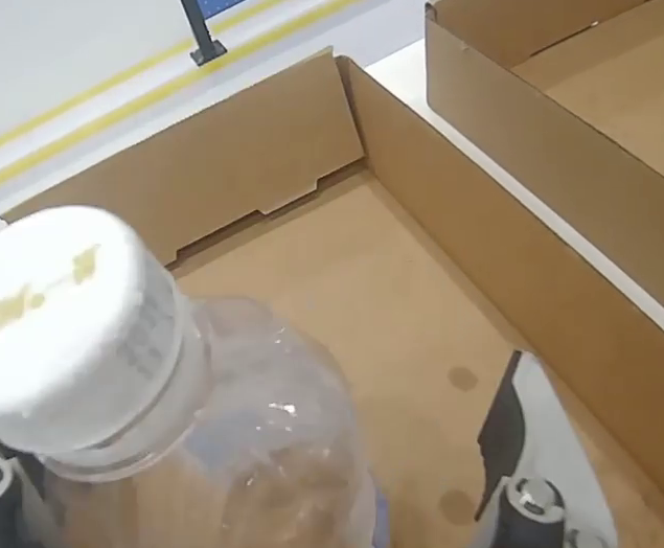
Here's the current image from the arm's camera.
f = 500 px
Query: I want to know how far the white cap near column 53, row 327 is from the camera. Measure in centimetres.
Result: 5.0 cm
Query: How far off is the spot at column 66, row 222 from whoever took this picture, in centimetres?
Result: 5.8 cm
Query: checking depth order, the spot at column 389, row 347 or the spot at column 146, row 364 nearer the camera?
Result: the spot at column 146, row 364
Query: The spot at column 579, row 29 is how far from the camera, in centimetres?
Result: 36.7 cm
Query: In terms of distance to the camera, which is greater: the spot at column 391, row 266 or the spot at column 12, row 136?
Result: the spot at column 12, row 136
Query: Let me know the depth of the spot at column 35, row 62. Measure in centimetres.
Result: 188.3 cm
